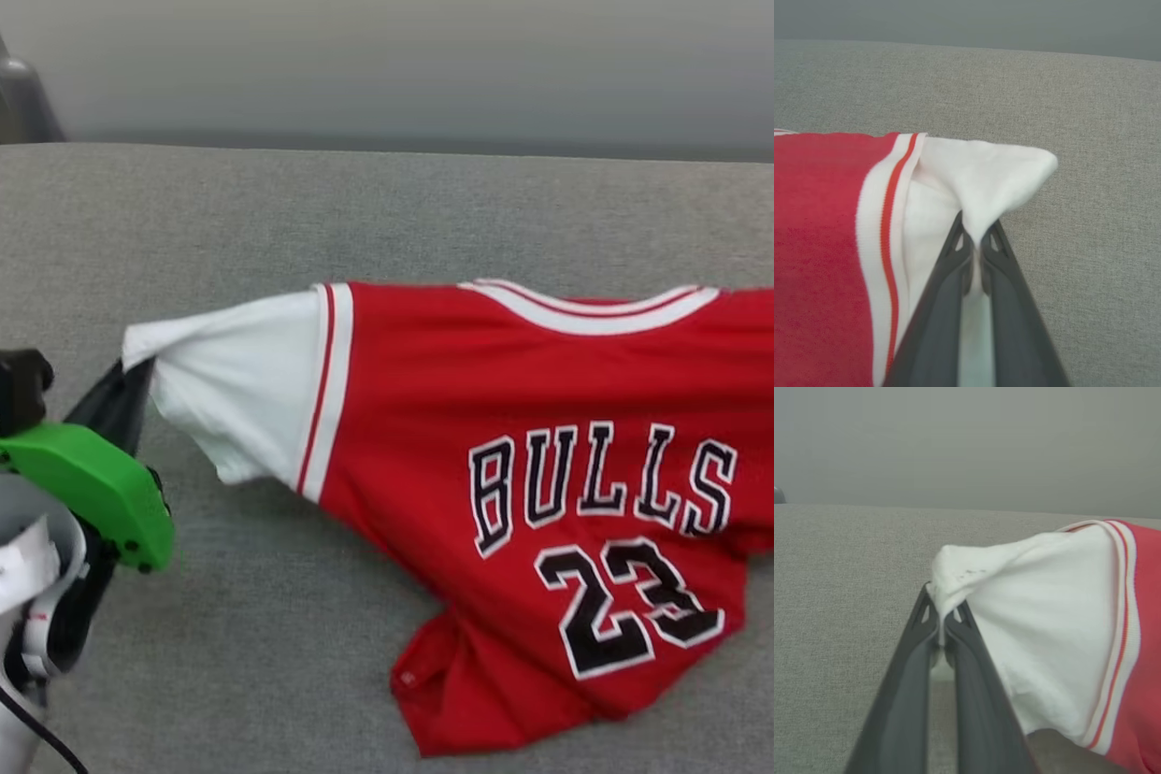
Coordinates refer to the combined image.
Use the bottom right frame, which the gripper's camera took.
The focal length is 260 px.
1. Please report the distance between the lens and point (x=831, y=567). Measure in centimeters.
~27.3 centimeters
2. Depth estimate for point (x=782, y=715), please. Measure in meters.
~0.179 meters
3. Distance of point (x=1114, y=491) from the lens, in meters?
~0.691 meters
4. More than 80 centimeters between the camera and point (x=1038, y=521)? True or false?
false
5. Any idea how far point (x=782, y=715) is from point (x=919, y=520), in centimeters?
~27.4 centimeters
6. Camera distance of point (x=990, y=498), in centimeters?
~65.3 centimeters
